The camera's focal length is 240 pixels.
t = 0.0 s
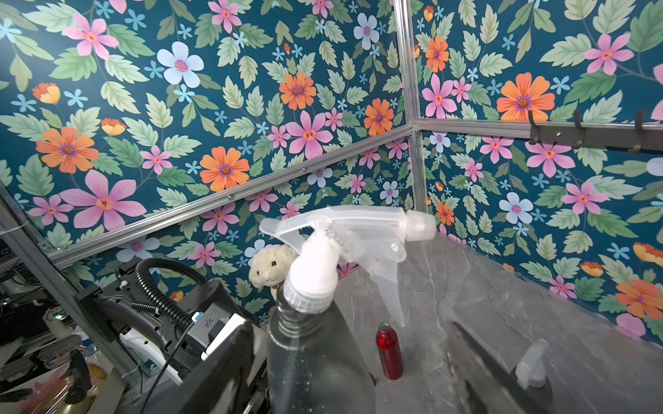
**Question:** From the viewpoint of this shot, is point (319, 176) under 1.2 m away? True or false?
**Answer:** true

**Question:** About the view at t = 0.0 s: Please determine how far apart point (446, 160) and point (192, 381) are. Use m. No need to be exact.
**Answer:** 0.85 m

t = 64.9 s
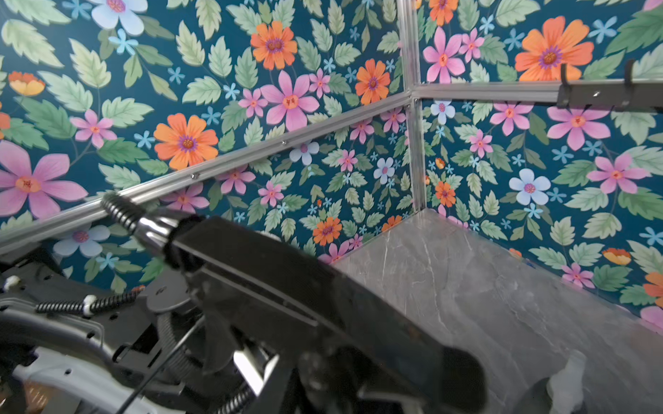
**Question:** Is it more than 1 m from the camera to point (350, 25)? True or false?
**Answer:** false

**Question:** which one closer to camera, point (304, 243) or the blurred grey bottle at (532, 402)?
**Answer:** the blurred grey bottle at (532, 402)

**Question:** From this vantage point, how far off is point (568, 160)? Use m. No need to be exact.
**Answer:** 0.46 m

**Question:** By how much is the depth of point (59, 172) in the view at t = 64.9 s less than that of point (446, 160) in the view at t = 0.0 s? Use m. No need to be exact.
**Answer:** 0.32 m

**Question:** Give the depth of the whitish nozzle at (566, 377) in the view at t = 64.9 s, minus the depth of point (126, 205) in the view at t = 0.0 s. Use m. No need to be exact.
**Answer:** -0.33 m

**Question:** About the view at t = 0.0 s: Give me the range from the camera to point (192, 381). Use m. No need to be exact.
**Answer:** 0.07 m

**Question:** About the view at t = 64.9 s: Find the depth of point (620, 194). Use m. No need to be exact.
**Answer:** 0.41 m

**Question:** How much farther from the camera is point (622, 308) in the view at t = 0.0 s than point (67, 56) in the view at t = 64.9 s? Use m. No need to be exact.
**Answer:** 0.07 m

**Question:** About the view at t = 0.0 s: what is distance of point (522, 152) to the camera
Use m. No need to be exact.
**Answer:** 0.57 m

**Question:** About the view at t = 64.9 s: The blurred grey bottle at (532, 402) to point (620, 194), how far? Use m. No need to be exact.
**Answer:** 0.38 m

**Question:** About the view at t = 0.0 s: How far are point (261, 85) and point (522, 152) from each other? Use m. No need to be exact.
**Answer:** 0.67 m

